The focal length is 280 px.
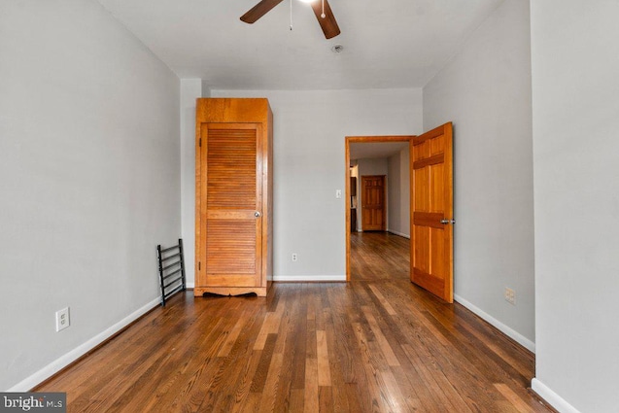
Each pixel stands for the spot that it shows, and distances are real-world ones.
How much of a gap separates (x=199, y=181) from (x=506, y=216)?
303cm

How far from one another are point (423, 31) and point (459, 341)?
2667 mm

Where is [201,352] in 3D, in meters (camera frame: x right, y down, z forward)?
(-0.76, 1.03, 1.97)

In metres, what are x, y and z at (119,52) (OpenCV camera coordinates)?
(-1.64, -1.32, 2.40)

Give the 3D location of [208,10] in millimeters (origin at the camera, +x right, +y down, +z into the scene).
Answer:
(-822, -1597, 2267)

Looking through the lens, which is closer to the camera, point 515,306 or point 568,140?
point 568,140

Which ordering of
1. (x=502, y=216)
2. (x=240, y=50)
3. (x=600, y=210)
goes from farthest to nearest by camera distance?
(x=240, y=50), (x=502, y=216), (x=600, y=210)

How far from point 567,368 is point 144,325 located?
9.64 feet

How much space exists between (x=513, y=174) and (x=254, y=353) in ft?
7.76

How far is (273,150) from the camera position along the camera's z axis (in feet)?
12.6

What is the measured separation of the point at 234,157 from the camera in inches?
125

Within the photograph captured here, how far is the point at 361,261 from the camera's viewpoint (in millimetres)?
4967

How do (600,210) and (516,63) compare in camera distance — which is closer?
(600,210)

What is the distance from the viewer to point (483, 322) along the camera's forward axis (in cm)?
246

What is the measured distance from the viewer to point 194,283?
3.29 meters

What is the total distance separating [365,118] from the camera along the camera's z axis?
3.84 m

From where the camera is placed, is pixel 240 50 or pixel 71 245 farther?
pixel 240 50

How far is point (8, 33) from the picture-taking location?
1.52 m

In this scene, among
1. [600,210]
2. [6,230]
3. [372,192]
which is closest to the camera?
[600,210]

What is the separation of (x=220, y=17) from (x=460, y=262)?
10.7ft

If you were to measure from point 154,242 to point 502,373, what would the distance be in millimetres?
3128

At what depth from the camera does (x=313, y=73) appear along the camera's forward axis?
3336mm

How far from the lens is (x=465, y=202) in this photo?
282cm
